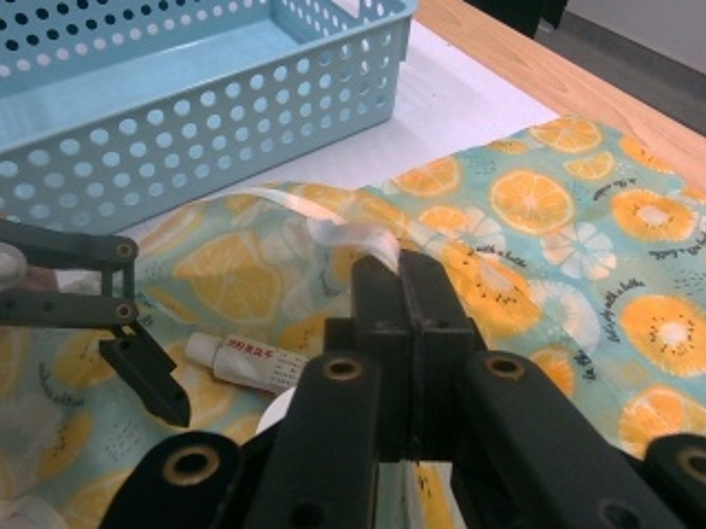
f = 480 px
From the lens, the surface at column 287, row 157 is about 325 millimetres away.
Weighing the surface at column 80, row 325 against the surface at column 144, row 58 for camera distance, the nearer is the surface at column 80, row 325.
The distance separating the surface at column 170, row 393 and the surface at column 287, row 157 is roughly 193 millimetres.
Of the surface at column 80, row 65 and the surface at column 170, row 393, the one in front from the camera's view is the surface at column 170, row 393.
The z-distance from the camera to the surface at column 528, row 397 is 65 millimetres.
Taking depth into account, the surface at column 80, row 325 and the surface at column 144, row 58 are 331 millimetres apart.
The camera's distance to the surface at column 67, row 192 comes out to 252 millimetres.
